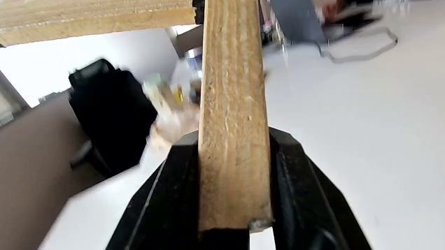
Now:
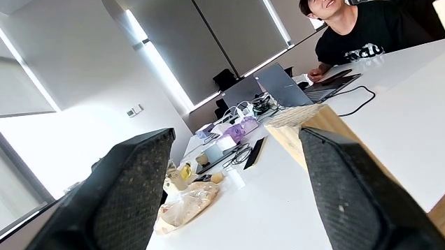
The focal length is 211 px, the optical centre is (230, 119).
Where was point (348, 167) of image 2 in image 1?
on the gripper
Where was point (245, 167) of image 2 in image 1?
hidden
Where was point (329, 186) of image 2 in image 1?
on the gripper
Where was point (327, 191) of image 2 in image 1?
on the gripper
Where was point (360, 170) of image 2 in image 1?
on the gripper
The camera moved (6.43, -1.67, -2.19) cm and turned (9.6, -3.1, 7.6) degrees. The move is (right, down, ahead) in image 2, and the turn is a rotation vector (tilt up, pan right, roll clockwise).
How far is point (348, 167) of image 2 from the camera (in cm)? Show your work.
In image 1: it moves with the camera, so can't triangulate
Estimated depth ≈ 6.2 cm
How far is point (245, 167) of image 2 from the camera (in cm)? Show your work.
In image 1: hidden, so can't triangulate
Estimated depth ≈ 67.6 cm
